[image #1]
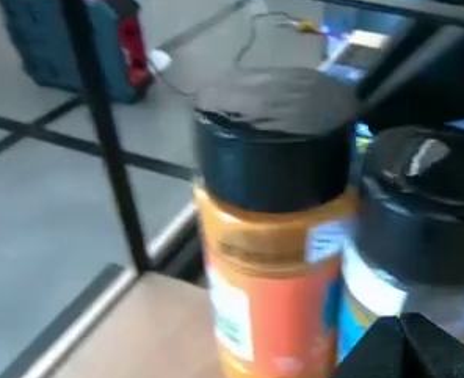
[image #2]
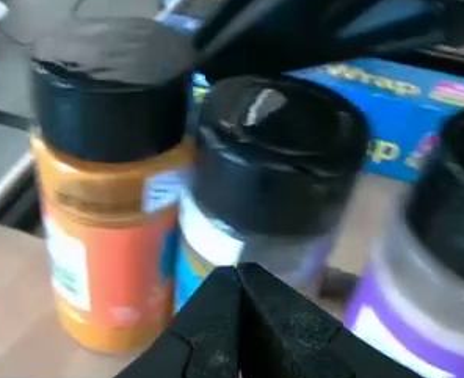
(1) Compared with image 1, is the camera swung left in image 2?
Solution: No.
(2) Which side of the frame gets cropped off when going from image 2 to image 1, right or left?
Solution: Right.
